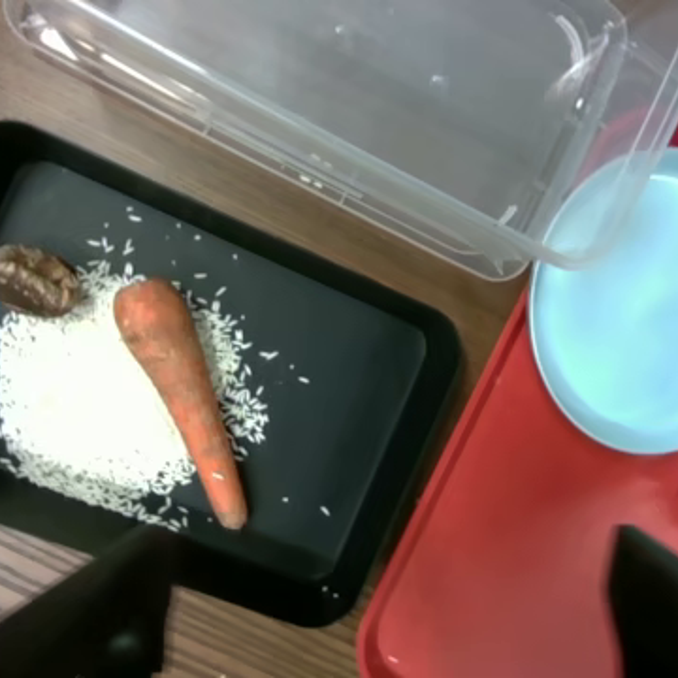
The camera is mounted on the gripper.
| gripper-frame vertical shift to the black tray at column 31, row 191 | Up: 0.1 centimeters |
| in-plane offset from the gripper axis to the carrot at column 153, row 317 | Left: 12.0 centimeters; down: 5.1 centimeters |
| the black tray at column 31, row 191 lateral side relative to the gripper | Left |
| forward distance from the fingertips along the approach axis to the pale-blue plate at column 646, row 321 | 28.7 centimeters |
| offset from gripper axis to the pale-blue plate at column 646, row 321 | Right: 16.2 centimeters; down: 8.9 centimeters |
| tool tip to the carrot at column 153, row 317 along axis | 20.6 centimeters |
